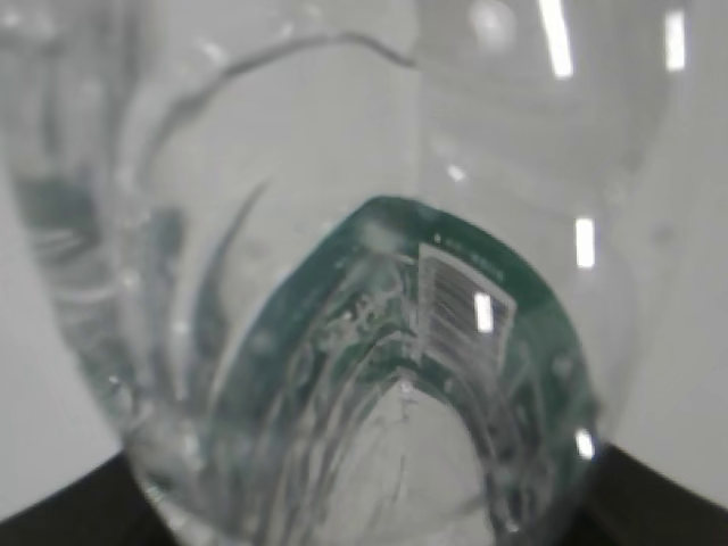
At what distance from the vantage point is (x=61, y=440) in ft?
1.08

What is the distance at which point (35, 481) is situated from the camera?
0.33m

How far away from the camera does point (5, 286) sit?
1.113ft
